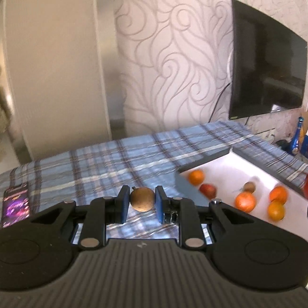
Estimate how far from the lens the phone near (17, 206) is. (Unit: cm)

29.0 cm.

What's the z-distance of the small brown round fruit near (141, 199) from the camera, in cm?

13.5 cm.

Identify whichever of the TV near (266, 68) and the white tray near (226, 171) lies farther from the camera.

The TV.

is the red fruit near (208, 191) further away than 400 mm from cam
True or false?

False.

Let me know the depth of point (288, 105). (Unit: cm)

92.8 cm.

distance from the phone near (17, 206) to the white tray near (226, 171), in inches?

19.1 in.

